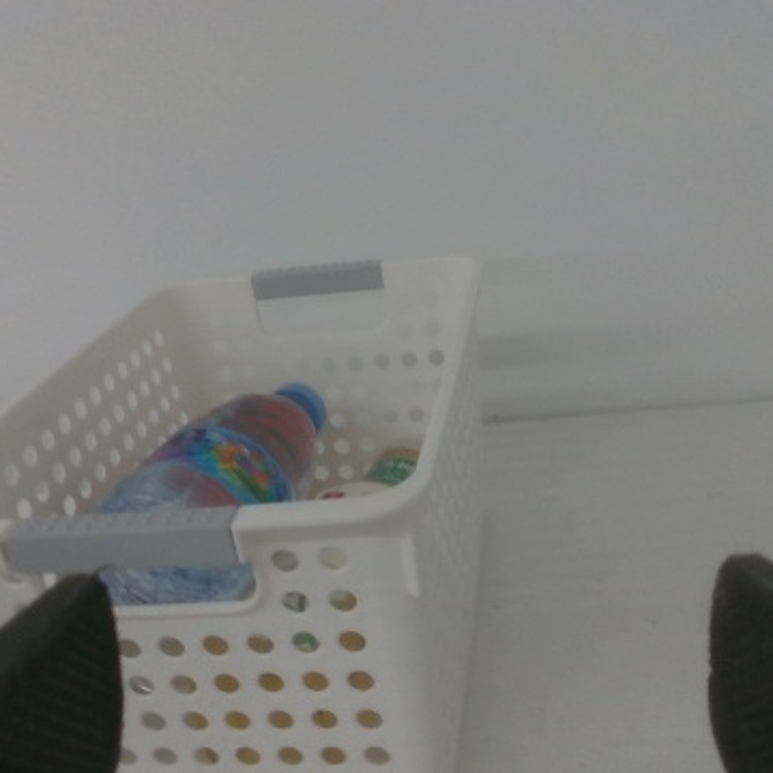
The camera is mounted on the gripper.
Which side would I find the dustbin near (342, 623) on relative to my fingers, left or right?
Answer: Left.
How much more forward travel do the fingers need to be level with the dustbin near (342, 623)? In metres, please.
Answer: Approx. 0.145 metres.
